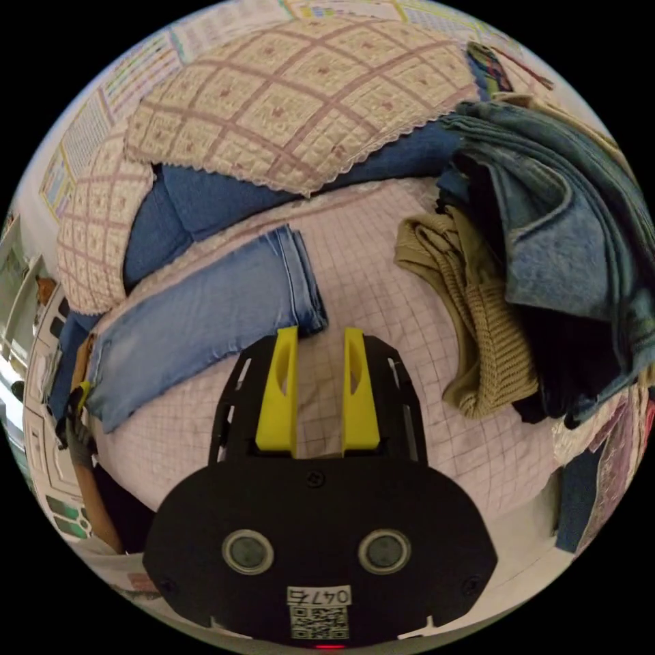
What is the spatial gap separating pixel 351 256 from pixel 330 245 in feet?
0.128

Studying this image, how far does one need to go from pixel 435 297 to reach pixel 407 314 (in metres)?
0.038

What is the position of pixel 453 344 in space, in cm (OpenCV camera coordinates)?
(11.1, 1.1, 15.0)

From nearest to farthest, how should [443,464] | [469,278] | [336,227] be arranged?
[443,464] < [469,278] < [336,227]

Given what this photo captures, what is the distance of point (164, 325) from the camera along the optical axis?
25.3 centimetres

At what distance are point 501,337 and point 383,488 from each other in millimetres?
138

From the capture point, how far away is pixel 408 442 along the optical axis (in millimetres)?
59

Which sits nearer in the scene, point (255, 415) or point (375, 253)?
point (255, 415)

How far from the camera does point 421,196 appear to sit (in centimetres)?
26.1

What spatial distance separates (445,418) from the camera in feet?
0.410

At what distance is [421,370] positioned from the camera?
14.7 cm

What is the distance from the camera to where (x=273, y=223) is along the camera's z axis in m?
0.303

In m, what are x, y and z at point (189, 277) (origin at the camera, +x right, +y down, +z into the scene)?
(-0.266, -0.104, 0.296)

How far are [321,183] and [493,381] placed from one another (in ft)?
1.337

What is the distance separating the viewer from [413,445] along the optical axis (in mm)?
58

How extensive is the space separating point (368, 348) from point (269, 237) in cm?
26.4

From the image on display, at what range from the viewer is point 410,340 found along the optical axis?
16.1cm

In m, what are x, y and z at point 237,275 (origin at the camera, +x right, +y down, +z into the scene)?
(-0.135, -0.084, 0.255)

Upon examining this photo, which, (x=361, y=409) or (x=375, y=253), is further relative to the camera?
(x=375, y=253)

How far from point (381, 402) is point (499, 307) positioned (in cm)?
13.4

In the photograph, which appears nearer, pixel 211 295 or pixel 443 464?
pixel 443 464

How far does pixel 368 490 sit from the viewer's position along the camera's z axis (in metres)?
0.041

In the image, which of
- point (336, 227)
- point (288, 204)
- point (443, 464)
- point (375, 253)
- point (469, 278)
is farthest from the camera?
point (288, 204)
